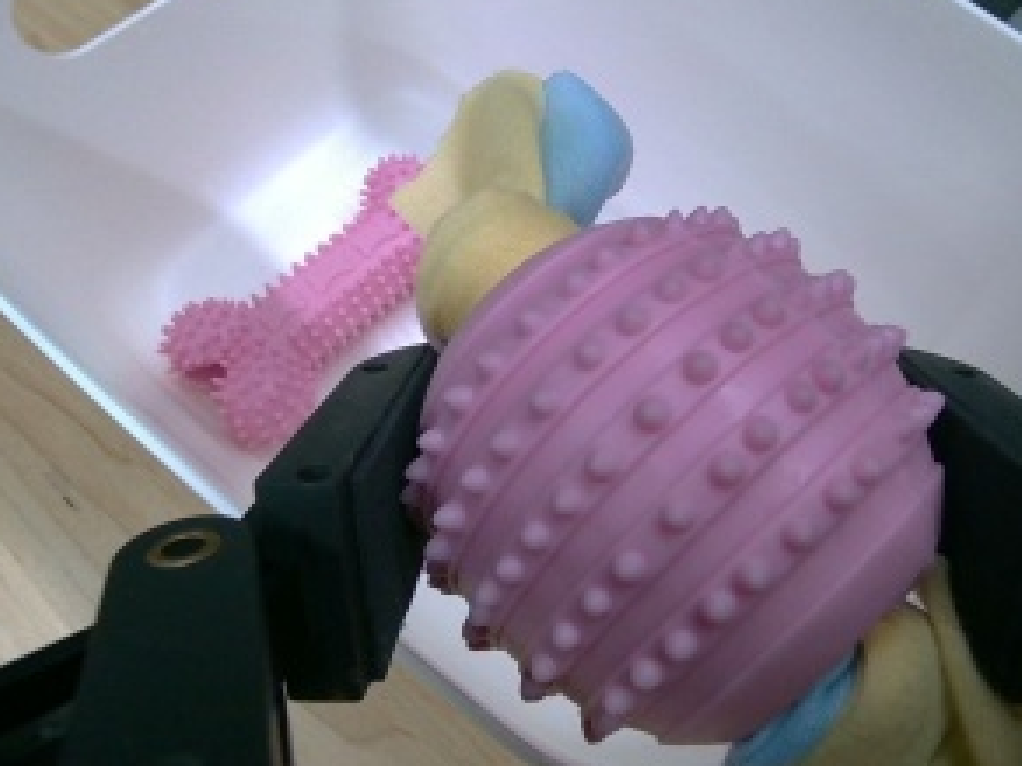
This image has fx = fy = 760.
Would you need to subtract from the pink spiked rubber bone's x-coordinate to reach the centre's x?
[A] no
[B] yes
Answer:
A
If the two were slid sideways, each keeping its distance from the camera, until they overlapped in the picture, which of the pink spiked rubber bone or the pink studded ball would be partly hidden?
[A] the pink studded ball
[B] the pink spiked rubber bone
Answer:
B
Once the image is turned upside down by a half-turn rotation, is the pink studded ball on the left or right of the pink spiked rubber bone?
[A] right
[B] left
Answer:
B
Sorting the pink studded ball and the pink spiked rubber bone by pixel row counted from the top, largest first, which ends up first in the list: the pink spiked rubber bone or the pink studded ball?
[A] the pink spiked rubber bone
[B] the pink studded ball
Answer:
B
